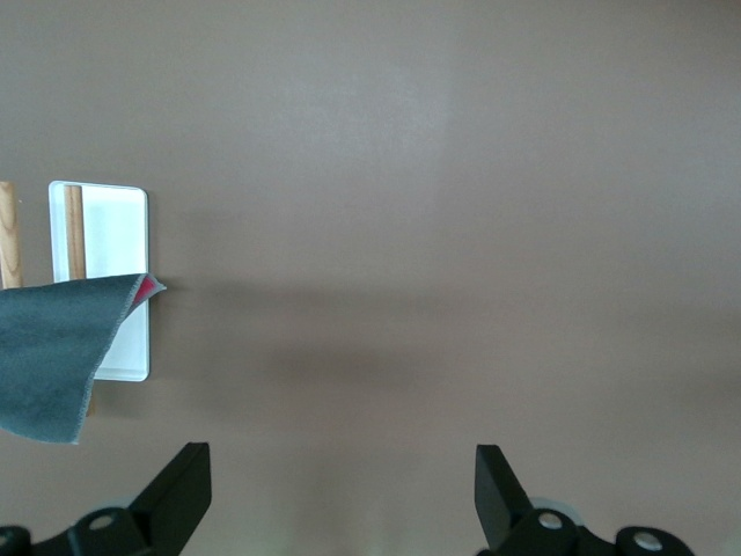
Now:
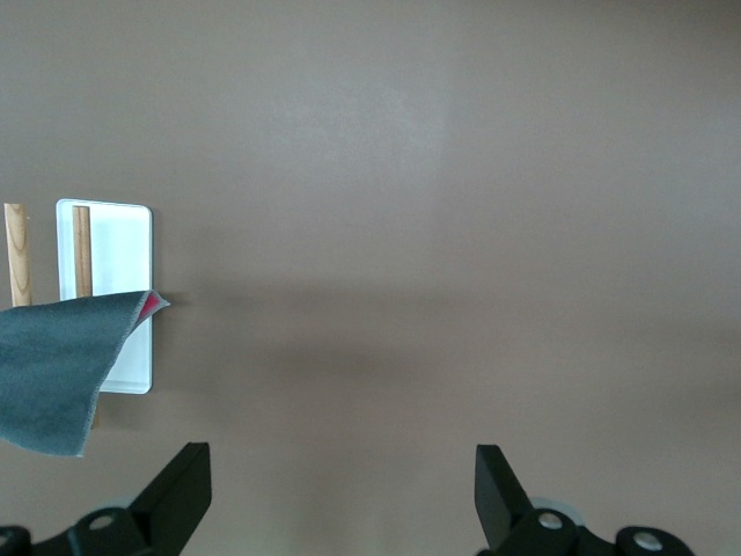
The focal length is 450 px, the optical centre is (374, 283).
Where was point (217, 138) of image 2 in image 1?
[213, 117]
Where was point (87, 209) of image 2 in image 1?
[79, 188]
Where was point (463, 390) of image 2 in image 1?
[467, 377]
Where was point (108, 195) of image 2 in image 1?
[101, 176]
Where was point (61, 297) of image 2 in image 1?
[55, 280]
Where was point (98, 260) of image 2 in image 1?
[93, 244]
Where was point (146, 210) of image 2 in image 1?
[141, 192]
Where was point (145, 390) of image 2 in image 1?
[142, 378]
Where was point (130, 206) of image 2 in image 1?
[124, 189]
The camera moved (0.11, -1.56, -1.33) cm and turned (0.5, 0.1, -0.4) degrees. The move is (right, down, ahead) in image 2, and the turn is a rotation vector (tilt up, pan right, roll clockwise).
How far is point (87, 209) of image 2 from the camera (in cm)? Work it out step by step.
Match in image 1: (79, 188)
Lens distortion: small
With the camera's turn undone = (79, 188) rotated by (-0.5, -0.1, 0.4) degrees = (79, 190)
Shift in y = 190 - 209 = -19 px
Pixels from centre = 190 - 283 = -93 px
Depth = (focal length * move down - pixels from centre * move ahead) / shift = (450 * (-1.56) - (-93) * (-1.33)) / (-19) = (-702 - 123.69) / (-19) = -825.69 / (-19) = 43.5 cm
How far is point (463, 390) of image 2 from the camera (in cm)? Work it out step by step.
Match in image 1: (467, 377)
Lens distortion: small
With the camera's turn undone = (467, 377) rotated by (-0.5, -0.1, 0.4) degrees = (466, 382)
Shift in y = 382 - 390 = -8 px, too small to triangulate
Estimated depth ~ 60.6 cm
